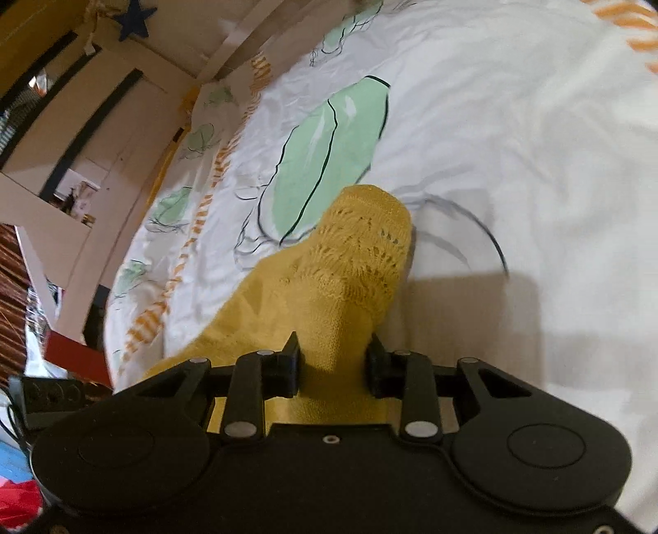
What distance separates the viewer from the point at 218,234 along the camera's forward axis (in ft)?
1.654

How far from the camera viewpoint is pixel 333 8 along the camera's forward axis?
0.672 meters

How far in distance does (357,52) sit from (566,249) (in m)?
0.501

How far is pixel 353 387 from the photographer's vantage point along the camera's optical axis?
11.1 cm

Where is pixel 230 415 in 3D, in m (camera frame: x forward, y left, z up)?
(0.062, 0.023, -0.033)

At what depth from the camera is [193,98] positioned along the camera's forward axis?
106.5cm

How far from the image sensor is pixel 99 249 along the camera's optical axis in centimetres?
84.8

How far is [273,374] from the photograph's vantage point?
0.306 feet

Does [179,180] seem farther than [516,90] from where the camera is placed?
Yes

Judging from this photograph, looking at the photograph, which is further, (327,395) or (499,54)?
(499,54)

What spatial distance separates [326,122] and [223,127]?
2.015ft

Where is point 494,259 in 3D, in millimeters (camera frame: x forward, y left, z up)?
(143, -83, 6)

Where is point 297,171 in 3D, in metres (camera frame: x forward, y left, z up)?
(0.390, 0.047, 0.131)

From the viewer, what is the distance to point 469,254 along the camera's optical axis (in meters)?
0.155

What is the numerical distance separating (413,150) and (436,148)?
0.080ft

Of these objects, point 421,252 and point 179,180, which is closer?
point 421,252

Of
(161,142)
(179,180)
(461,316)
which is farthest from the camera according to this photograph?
(161,142)

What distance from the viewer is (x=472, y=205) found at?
166mm

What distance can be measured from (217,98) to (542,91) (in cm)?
110.9

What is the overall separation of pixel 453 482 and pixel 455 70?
12.36 inches

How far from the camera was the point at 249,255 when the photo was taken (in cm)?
37.9

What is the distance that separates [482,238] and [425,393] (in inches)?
4.33

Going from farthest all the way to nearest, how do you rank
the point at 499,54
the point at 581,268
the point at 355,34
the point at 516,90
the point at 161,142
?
1. the point at 161,142
2. the point at 355,34
3. the point at 499,54
4. the point at 516,90
5. the point at 581,268
